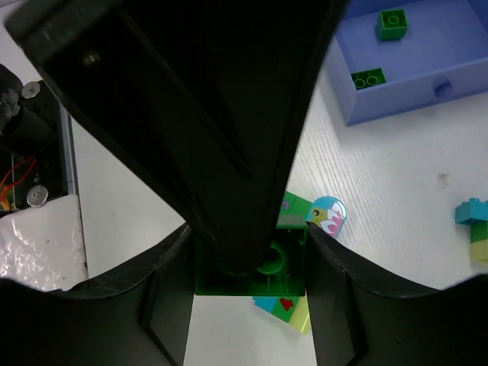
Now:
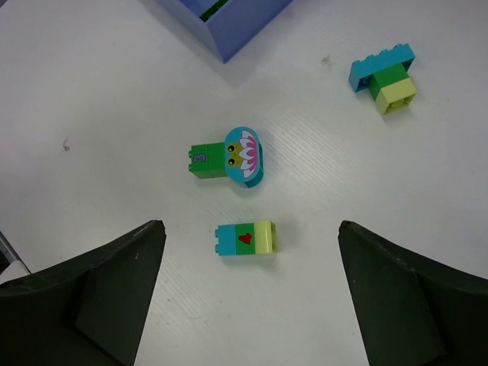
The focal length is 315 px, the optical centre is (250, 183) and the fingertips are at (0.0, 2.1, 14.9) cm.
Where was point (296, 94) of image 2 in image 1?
[399, 193]
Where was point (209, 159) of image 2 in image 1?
[291, 210]
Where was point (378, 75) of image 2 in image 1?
out of view
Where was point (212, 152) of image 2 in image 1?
[297, 206]
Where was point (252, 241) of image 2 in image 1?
[292, 310]
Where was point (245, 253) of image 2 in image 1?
[280, 317]
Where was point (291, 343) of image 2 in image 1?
out of view
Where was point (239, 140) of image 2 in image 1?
[327, 210]
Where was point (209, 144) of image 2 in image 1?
[298, 196]
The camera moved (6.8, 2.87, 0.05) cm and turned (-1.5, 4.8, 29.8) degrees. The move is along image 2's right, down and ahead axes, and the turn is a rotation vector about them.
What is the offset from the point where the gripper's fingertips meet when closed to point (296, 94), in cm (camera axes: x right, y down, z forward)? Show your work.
Match in image 1: (399, 193)
Lens distortion: small
Without the rotation = (399, 193) rotated by (1.5, -4.8, -29.8) degrees = (353, 118)
Shift in x = 353 - 296 = 57 px
Pixels from centre = 353 - 250 = 103 px
Depth = (focal length * move right - pixels from centre * move ahead) / shift = (315 * 6.8 - 103 * 0.05) / 57 = (2142 - 5.15) / 57 = 2136.85 / 57 = 37.5 cm
Right of the camera: about 5.6 cm
Down from the camera: about -10.7 cm
From the fingertips = (right, down, depth) - fingertips = (5.6, -10.7, 37.5) - (0.0, 2.1, 14.9) = (5.6, -12.8, 22.6) cm
Between the fingers? no
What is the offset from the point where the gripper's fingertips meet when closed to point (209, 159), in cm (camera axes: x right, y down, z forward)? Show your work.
Match in image 1: (291, 210)
Lens distortion: small
Without the rotation = (291, 210) rotated by (1.5, -4.8, -29.8) degrees = (271, 185)
Shift in x = 271 - 209 = 62 px
Pixels from centre = 271 - 250 = 21 px
Depth = (focal length * move right - pixels from centre * move ahead) / shift = (315 * 6.8 - 21 * 0.05) / 62 = (2142 - 1.05) / 62 = 2140.95 / 62 = 34.5 cm
Right of the camera = (x - centre x) * depth / focal length = (209 - 250) * 34.5 / 315 = -4.5 cm
Down from the camera = (y - centre y) * depth / focal length = (159 - 183) * 34.5 / 315 = -2.6 cm
From the fingertips = (right, down, depth) - fingertips = (-4.5, -2.6, 34.5) - (0.0, 2.1, 14.9) = (-4.5, -4.7, 19.6) cm
Between the fingers? no
